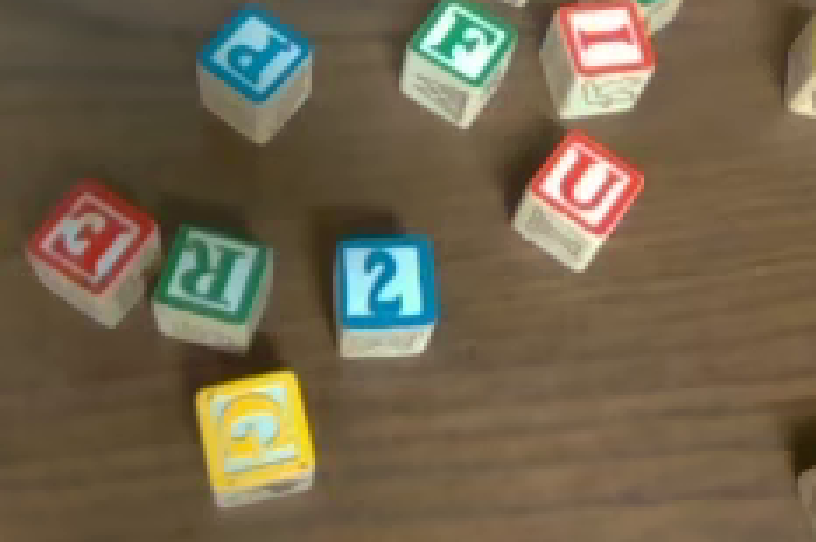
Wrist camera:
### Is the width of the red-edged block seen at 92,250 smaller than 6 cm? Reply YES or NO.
YES

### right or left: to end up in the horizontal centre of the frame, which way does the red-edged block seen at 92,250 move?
Right

